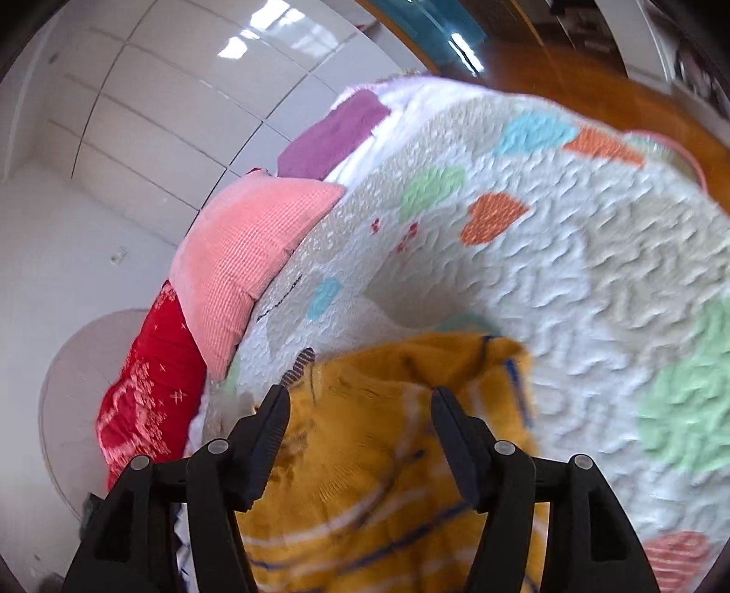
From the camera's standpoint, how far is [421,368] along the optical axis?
17.4cm

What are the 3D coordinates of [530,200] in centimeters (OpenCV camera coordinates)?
(13.1, -7.8, 19.2)

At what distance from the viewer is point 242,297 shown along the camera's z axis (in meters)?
0.465

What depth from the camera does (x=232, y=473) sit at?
63mm

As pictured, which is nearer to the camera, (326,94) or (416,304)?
(416,304)

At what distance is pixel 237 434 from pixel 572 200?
24.1cm

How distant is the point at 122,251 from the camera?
1.545 m

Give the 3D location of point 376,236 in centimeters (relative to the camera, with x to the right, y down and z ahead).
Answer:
(1.4, -7.1, 33.4)

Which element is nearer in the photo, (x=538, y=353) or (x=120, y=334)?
(x=538, y=353)

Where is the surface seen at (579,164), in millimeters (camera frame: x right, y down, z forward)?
(175, -112, 167)

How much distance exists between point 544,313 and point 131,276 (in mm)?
2254

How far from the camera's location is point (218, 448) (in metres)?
0.067

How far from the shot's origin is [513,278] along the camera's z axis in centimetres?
17.6

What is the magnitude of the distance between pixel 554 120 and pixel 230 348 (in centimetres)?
58.2

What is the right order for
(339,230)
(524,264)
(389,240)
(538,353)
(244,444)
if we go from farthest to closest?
(339,230) > (389,240) > (524,264) > (538,353) > (244,444)

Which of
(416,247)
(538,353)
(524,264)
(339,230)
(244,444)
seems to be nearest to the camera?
(244,444)

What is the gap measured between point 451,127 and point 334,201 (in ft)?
0.739

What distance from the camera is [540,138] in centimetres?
21.0

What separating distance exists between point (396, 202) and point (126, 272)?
6.891 feet

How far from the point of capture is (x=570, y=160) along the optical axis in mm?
174

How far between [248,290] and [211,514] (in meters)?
0.462

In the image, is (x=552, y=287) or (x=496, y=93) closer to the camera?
(x=552, y=287)

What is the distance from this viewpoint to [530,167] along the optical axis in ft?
0.675
